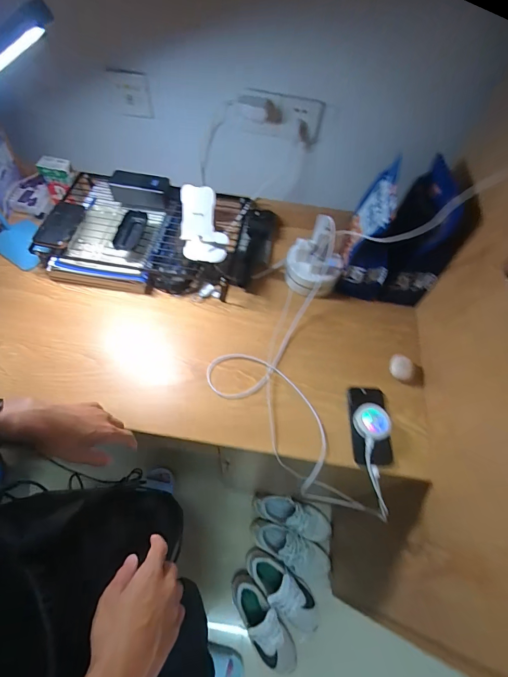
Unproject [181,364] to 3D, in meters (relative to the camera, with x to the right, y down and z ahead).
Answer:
(-0.143, 0.051, 0.685)

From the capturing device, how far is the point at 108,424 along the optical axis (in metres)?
0.485

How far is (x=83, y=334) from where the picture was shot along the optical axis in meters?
0.704

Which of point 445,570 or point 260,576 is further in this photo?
point 260,576

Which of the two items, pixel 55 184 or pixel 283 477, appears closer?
pixel 55 184

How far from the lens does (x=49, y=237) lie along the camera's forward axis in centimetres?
70.6

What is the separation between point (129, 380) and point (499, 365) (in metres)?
0.643

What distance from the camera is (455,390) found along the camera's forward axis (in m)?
0.615

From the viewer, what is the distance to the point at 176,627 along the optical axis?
35.1cm

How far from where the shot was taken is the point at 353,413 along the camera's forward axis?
0.633 m

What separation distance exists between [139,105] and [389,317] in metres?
0.711

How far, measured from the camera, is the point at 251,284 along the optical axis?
780 millimetres

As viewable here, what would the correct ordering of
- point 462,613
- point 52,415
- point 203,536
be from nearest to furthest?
1. point 52,415
2. point 462,613
3. point 203,536

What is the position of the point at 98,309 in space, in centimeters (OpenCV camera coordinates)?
(-33.3, -6.3, 74.0)

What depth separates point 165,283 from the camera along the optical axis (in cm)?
74.3

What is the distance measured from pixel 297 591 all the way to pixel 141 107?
4.382ft

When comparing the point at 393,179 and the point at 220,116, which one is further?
the point at 220,116

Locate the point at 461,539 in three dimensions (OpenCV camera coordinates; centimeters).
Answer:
(30.8, 29.8, 51.1)

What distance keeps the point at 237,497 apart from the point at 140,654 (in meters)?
1.177

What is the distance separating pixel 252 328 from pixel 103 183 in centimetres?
49.0

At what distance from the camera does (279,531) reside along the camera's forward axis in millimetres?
1110

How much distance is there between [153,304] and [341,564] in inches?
38.63

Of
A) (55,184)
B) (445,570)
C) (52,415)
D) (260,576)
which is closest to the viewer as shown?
(52,415)
